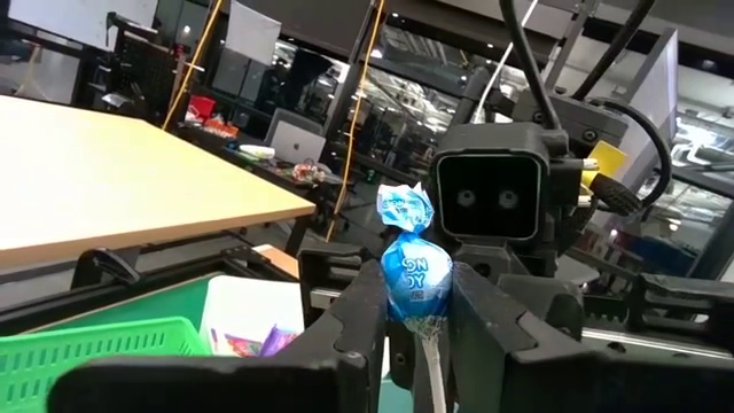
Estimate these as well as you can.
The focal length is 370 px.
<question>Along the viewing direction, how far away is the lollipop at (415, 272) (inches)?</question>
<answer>3.6 inches</answer>
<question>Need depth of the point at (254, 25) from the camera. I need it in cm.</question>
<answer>322.3 centimetres</answer>
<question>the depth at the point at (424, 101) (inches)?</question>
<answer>139.3 inches</answer>
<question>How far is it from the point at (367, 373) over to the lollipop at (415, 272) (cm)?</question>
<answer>5.2 centimetres</answer>
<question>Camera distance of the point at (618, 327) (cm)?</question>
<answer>15.0 centimetres</answer>
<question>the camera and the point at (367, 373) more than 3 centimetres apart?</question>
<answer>yes</answer>
